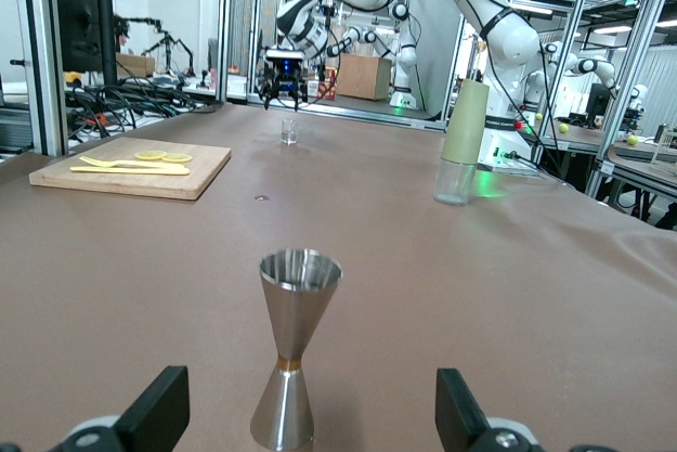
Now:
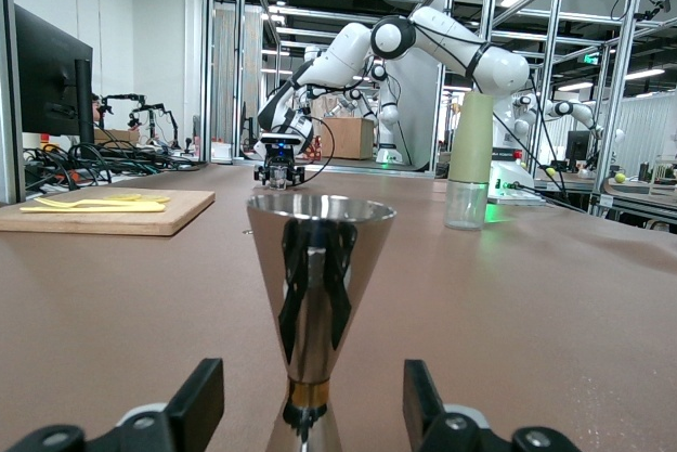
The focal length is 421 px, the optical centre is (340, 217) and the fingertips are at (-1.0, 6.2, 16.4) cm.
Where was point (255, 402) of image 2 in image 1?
[259, 354]
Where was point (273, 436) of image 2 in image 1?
[269, 381]
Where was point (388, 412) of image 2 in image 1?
[353, 371]
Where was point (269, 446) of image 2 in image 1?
[266, 387]
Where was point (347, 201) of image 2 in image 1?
[318, 258]
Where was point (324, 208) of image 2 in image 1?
[303, 269]
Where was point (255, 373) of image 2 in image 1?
[260, 333]
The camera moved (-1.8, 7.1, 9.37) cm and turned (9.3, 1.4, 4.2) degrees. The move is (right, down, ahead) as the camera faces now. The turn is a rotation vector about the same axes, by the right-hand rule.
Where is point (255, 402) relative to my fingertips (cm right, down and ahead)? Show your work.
Same point in image 1: (259, 354)
Lens distortion: small
With the camera's turn undone = (259, 354) rotated by (-9.3, -1.4, -4.2) degrees = (256, 442)
Disparity in y = 442 − 402 = 40 px
Pixels from centre = 442 − 217 = 225 px
Depth = (focal length × move down − pixels from centre × move ahead) ÷ disparity = (421 × 7.1 − 225 × 9.37) ÷ 40 = (2989.1 − 2108.25) ÷ 40 = 880.85 ÷ 40 = 22.0 cm
Right of the camera = (x − centre x) × depth ÷ focal length = (255 − 340) × 22.0 ÷ 421 = -4.4 cm
Down from the camera = (y − centre y) × depth ÷ focal length = (402 − 217) × 22.0 ÷ 421 = 9.7 cm
Offset = (right, down, depth) − fingertips = (-4.4, 9.7, 22.0) − (-1.0, 6.2, 16.4) = (-3.4, 3.5, 5.6) cm
Between the fingers? no
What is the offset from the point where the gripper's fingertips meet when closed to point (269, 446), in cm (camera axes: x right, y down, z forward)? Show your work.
Same point in image 1: (266, 387)
Lens distortion: small
With the camera's turn undone = (266, 387) rotated by (-9.3, -1.4, -4.2) degrees = (265, 480)
Disparity in y = 480 − 446 = 34 px
Pixels from centre = 480 − 217 = 263 px
Depth = (focal length × move down − pixels from centre × move ahead) ÷ disparity = (421 × 7.1 − 263 × 9.37) ÷ 34 = (2989.1 − 2464.31) ÷ 34 = 524.79 ÷ 34 = 15.4 cm
Right of the camera = (x − centre x) × depth ÷ focal length = (269 − 340) × 15.4 ÷ 421 = -2.6 cm
Down from the camera = (y − centre y) × depth ÷ focal length = (446 − 217) × 15.4 ÷ 421 = 8.4 cm
Offset = (right, down, depth) − fingertips = (-2.6, 8.4, 15.4) − (-1.0, 6.2, 16.4) = (-1.6, 2.2, -1.0) cm
Between the fingers? no
